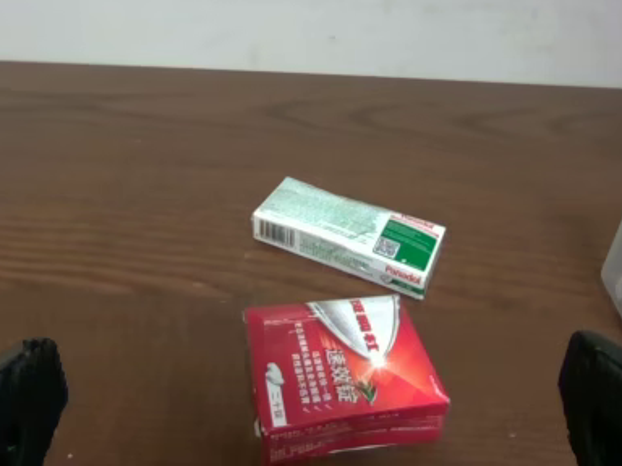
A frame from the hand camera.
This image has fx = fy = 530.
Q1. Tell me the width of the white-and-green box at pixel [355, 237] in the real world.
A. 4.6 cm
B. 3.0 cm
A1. A.

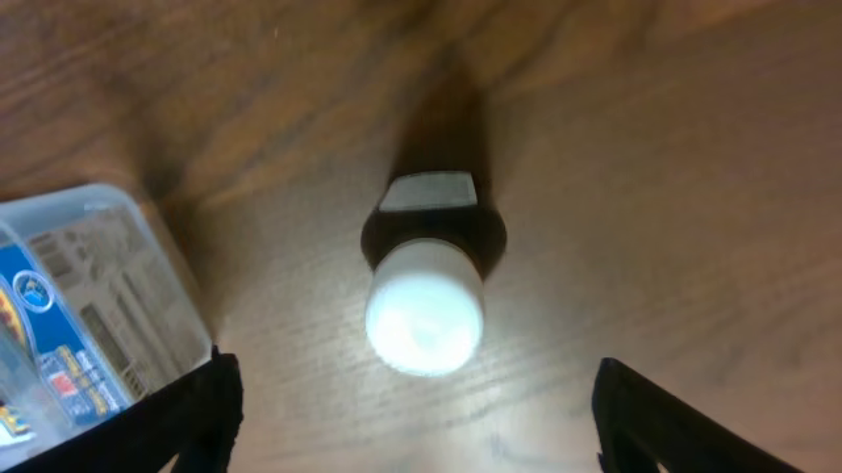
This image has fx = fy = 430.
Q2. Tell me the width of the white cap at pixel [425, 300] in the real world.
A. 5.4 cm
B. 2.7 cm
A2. B.

